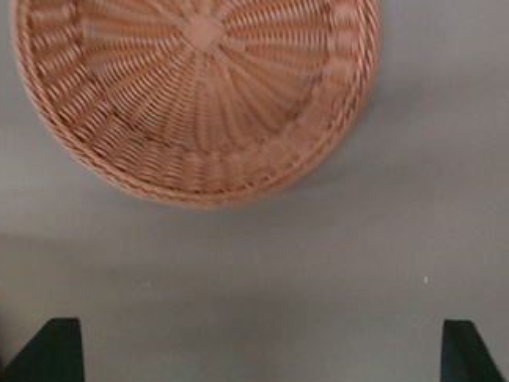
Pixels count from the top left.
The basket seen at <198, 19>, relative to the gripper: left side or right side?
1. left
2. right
1
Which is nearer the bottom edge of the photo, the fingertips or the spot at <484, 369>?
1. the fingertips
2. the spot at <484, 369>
2
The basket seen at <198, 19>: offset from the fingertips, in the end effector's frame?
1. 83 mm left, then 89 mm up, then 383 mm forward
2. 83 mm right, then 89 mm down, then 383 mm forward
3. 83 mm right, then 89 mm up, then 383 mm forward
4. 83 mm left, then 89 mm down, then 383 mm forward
1
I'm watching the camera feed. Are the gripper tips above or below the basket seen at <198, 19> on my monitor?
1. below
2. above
1
